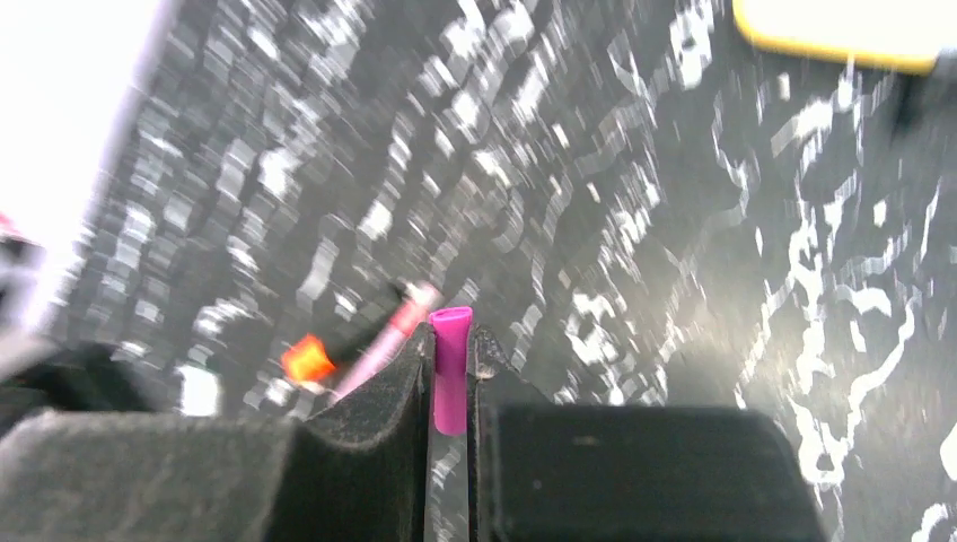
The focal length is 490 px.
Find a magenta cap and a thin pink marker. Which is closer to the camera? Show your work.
Magenta cap: pixel (449, 366), depth ≈ 14.2 cm
Thin pink marker: pixel (385, 334), depth ≈ 36.0 cm
Compare the depths: 14.2 < 36.0
Answer: magenta cap
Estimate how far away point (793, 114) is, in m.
0.281
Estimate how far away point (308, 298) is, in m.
0.395
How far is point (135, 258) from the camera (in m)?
0.488
